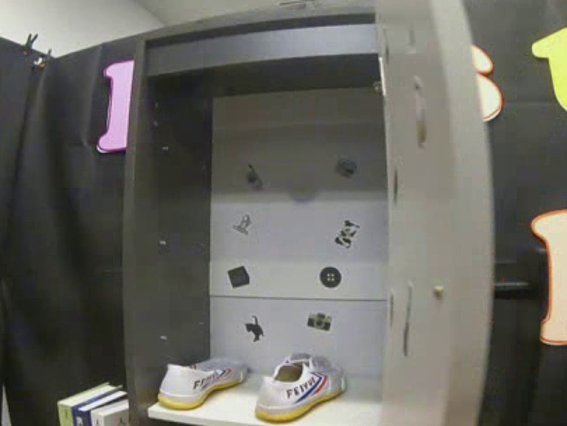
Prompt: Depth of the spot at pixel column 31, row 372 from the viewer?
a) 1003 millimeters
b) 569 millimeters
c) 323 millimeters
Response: a

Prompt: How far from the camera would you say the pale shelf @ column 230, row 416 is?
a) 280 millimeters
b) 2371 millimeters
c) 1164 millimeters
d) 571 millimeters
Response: d

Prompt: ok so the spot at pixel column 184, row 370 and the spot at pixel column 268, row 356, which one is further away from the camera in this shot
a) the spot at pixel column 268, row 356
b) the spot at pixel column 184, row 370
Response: a

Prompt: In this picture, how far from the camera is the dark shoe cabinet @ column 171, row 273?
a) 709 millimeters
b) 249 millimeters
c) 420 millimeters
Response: a

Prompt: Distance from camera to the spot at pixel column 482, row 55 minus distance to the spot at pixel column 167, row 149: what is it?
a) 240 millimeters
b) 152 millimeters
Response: a

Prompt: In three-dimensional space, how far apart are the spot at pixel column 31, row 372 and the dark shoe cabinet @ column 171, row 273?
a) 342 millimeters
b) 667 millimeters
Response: b

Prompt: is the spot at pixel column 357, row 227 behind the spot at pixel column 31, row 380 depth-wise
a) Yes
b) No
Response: b

